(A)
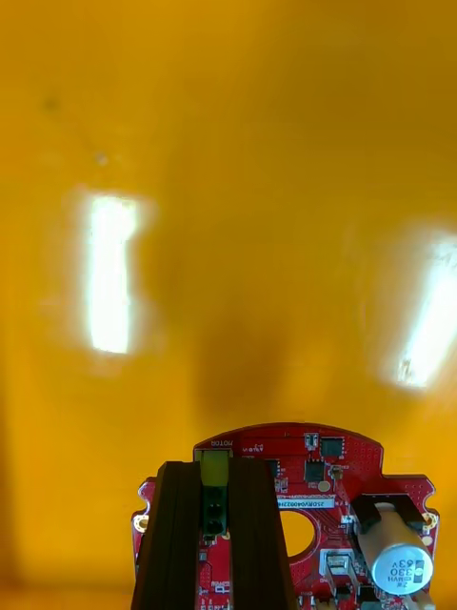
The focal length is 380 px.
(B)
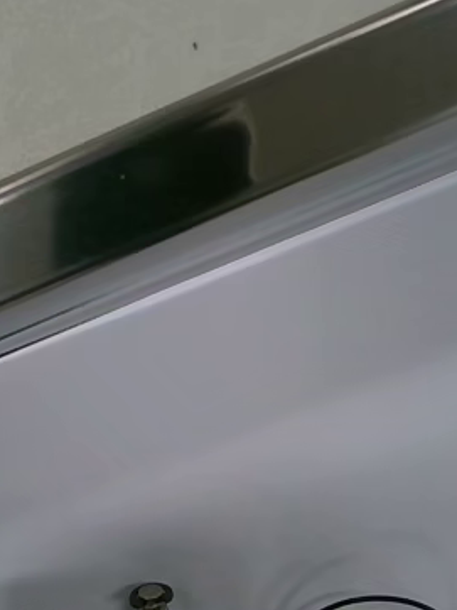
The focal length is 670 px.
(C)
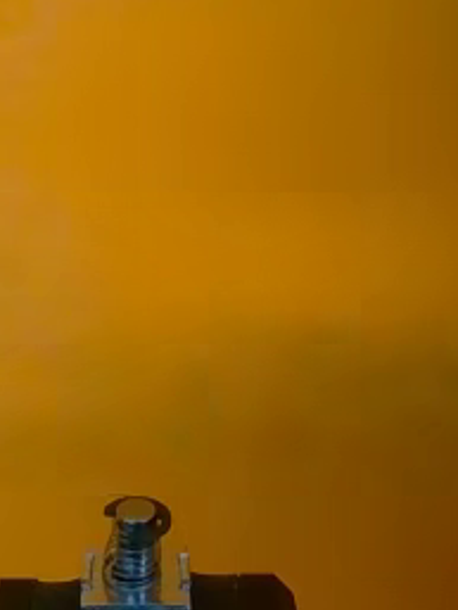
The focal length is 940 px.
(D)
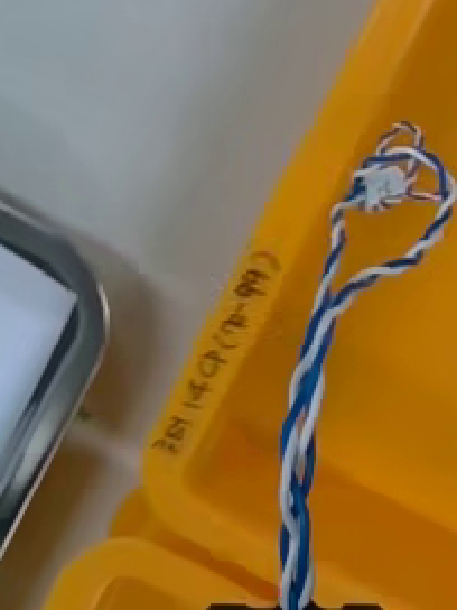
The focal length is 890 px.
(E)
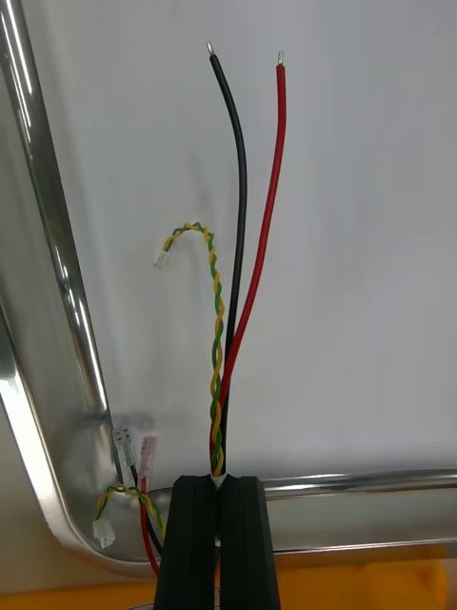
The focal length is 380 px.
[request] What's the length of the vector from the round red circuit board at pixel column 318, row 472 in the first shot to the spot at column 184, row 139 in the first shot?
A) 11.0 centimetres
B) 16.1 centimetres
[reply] A
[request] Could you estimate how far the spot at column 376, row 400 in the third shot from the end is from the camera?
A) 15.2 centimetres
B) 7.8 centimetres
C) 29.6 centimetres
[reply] A
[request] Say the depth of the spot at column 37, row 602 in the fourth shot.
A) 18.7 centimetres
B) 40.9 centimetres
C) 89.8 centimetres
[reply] B
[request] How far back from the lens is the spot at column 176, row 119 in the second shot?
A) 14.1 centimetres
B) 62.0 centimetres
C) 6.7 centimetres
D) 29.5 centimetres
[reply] C
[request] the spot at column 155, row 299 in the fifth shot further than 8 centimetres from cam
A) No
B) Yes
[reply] B
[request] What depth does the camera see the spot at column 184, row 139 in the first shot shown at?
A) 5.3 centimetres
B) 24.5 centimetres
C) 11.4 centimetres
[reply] C
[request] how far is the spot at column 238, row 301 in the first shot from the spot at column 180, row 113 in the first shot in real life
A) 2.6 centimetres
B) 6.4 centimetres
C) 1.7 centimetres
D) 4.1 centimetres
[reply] B
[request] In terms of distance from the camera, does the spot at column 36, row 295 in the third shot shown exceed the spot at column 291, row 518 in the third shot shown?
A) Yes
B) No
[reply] B
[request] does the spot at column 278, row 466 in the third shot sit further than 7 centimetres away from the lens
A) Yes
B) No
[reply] A
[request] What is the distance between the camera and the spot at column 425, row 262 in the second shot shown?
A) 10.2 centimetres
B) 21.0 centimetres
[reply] A
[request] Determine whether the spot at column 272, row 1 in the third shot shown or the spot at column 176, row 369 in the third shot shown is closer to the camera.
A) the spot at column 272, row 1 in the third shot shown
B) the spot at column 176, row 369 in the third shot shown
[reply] A
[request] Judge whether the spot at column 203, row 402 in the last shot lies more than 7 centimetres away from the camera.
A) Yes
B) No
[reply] A
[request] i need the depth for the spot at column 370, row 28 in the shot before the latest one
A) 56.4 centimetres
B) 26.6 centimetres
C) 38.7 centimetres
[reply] B
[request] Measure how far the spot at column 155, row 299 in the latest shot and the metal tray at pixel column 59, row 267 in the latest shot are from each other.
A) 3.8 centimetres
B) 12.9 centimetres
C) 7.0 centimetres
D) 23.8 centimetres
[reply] A
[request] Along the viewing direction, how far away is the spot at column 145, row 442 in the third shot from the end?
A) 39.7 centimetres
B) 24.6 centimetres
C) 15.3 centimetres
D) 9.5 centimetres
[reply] C
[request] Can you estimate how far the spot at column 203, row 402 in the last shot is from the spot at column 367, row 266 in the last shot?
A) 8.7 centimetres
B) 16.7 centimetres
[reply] A
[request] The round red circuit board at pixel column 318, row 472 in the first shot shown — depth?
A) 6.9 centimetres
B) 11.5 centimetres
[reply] B
